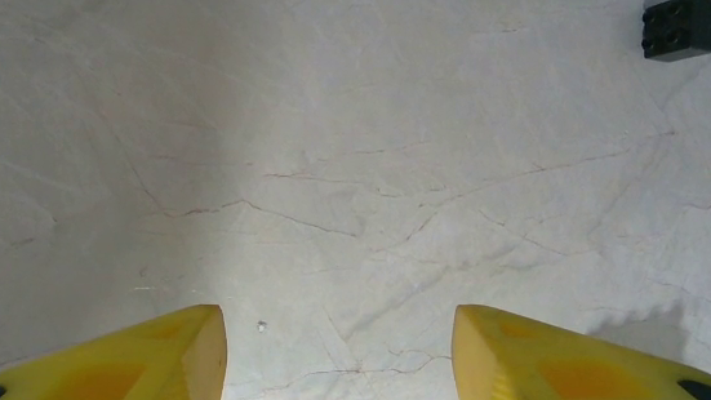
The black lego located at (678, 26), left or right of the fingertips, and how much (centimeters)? Roughly 19.4 centimeters right for the black lego located at (678, 26).
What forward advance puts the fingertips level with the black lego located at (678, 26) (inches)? About 8.5 inches.
